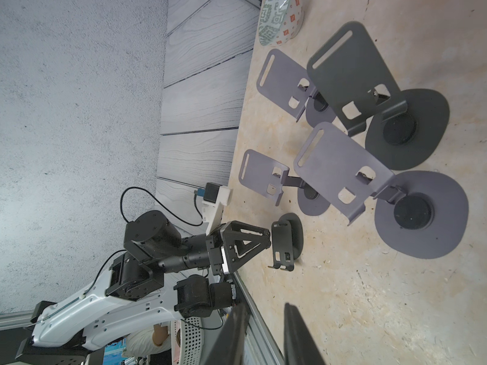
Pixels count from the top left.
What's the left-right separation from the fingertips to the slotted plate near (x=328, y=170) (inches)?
right: 2.4
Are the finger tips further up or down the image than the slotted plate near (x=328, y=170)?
down
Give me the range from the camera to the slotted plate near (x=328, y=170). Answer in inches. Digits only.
7.9
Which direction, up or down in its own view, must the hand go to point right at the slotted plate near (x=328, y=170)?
up
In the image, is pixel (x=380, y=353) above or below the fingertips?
below
